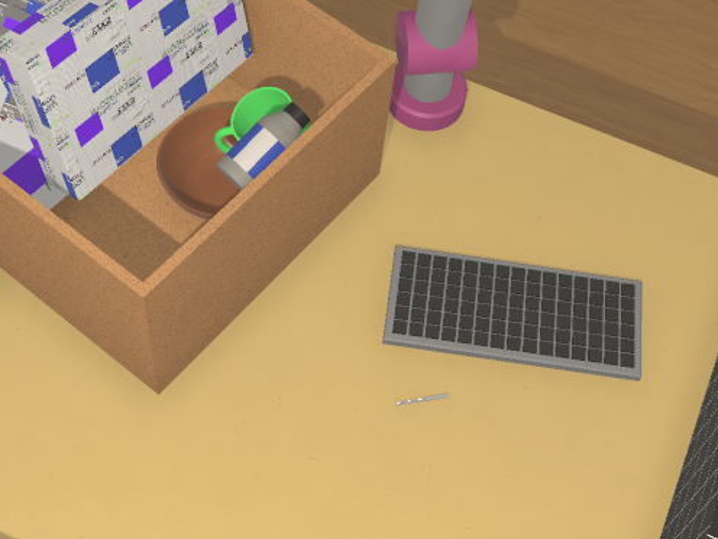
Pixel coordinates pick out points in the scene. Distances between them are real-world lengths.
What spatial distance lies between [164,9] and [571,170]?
22.13 inches

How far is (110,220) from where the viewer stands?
146.7cm

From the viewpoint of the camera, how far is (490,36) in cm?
261.2

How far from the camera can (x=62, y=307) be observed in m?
1.372

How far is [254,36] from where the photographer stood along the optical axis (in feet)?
4.867

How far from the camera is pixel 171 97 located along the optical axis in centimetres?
139.2

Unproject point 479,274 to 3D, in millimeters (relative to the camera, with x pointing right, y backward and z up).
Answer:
(144, -1453, -6)

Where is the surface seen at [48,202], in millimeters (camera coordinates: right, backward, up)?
(-365, -1435, 79)

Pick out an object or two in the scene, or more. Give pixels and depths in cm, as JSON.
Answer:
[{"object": "keyboard", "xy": [514, 313], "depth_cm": 142.6}, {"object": "box", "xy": [128, 48], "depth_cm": 129.9}, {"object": "bottle", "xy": [262, 145], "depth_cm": 129.8}]

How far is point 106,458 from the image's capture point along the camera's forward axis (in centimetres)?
131.7

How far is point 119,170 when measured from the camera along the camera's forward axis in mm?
1505

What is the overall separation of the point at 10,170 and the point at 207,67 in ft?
0.831

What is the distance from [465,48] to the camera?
1468 mm
